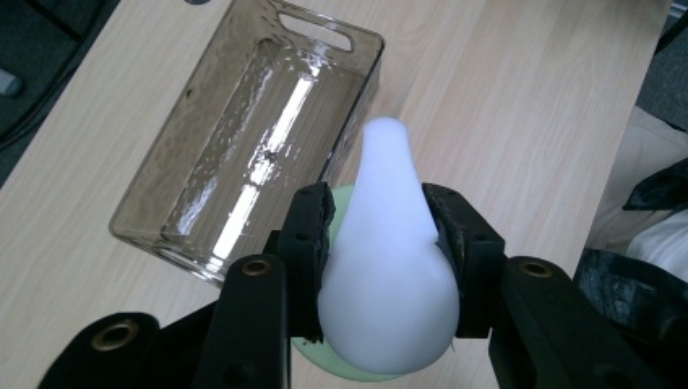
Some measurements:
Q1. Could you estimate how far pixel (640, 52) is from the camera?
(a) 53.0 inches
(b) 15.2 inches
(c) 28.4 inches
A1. (b)

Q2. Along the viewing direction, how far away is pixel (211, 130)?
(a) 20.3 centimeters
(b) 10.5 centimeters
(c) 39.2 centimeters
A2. (c)

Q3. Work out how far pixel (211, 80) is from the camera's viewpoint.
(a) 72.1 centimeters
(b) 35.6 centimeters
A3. (b)

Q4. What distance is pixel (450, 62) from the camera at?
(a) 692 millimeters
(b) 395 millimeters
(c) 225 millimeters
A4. (b)

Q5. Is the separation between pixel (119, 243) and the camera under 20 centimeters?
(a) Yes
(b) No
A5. (b)

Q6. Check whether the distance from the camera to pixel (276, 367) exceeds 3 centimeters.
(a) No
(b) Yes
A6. (b)

